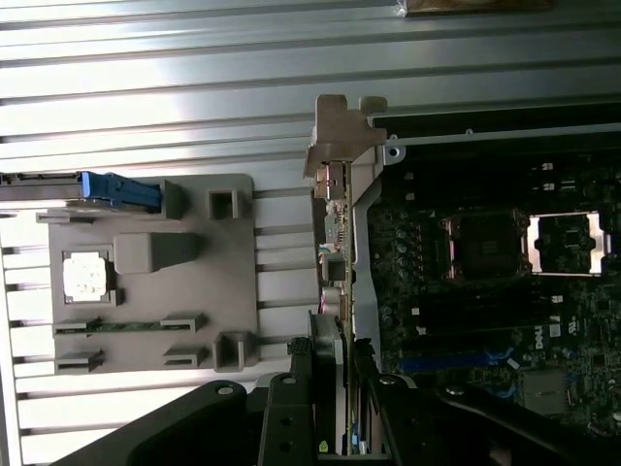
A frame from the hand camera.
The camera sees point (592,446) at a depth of 78 millimetres.
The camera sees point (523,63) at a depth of 417 millimetres.
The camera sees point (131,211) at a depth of 342 millimetres.
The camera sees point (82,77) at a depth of 415 millimetres.
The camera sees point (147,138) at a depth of 416 millimetres.
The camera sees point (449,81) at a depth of 417 millimetres.
